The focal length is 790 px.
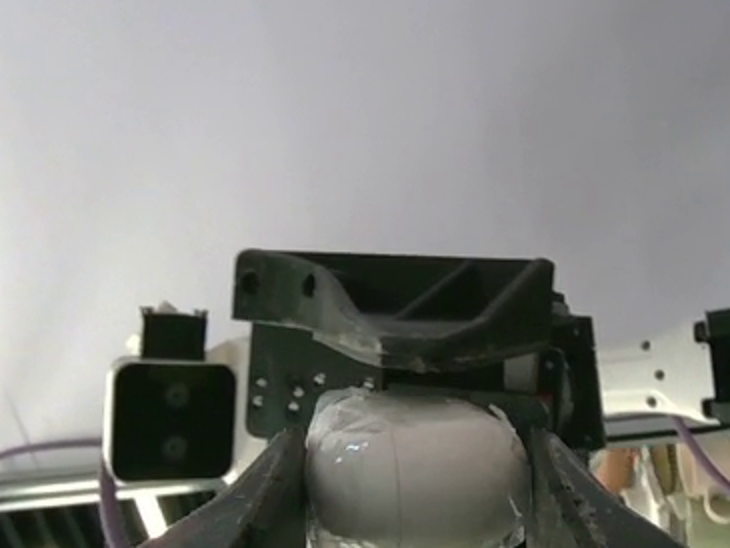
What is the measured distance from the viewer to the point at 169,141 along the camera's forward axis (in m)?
0.755

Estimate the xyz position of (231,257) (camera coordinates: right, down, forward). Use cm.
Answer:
(-13.1, -1.5, 79.7)

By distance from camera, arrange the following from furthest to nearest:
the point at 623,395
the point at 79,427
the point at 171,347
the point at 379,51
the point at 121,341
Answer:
the point at 79,427
the point at 121,341
the point at 379,51
the point at 623,395
the point at 171,347

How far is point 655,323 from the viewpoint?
30.45 inches

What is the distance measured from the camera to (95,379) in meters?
0.876

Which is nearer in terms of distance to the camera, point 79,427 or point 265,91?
point 265,91

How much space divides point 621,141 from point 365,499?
64.3cm

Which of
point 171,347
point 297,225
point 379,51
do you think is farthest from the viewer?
point 297,225

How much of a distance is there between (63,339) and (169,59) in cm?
32.6

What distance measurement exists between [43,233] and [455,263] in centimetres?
67.8

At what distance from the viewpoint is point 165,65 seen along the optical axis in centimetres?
72.6

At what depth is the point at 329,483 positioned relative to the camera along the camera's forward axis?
131mm

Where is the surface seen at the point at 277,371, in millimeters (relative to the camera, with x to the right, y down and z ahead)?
(-27, 31, 251)

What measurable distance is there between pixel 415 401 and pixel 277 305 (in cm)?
9.5

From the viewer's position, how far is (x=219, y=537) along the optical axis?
0.301 feet

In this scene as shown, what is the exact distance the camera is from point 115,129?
755 millimetres

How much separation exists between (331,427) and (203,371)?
14.6 cm

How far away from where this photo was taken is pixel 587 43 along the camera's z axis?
0.675 m

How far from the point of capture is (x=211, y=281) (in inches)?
31.92

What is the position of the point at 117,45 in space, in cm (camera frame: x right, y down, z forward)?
(-21.4, -19.8, 72.4)

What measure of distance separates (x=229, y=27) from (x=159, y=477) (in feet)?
1.721

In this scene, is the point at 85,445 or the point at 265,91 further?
the point at 85,445
